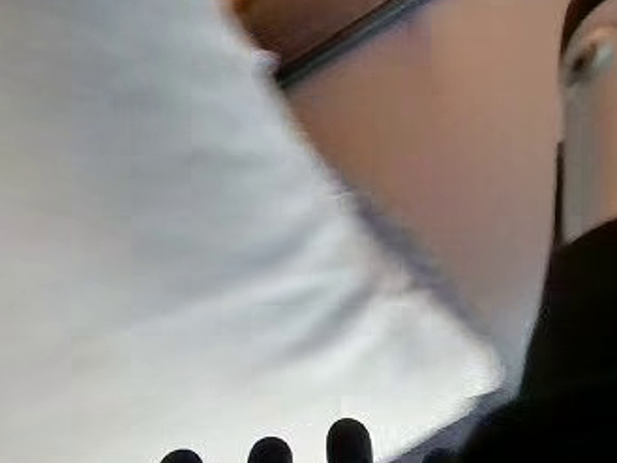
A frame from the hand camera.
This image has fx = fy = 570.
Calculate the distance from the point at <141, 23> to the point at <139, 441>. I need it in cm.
14.4

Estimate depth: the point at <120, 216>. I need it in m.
0.191

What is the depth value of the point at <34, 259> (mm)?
180

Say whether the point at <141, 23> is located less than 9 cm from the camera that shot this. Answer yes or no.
No.

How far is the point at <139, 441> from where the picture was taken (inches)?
7.5

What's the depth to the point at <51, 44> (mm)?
189

